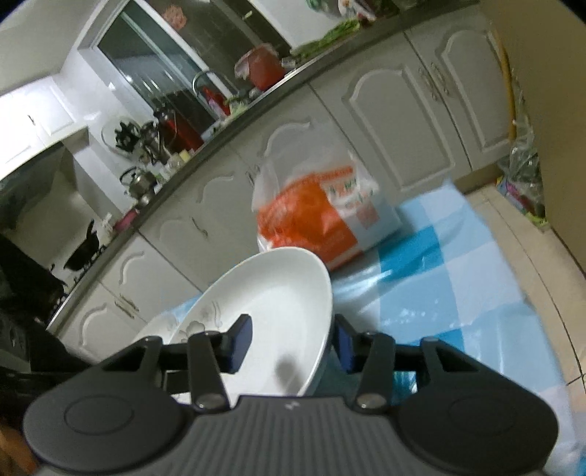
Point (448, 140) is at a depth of 31.2 inches.
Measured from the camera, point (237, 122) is 34.3 inches away.
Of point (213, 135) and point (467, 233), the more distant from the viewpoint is point (213, 135).
